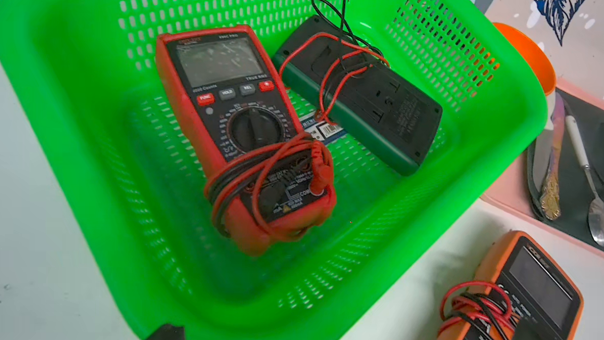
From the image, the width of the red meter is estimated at 7.4 cm.
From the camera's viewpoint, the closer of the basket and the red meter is the basket.
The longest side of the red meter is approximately 17.1 cm.
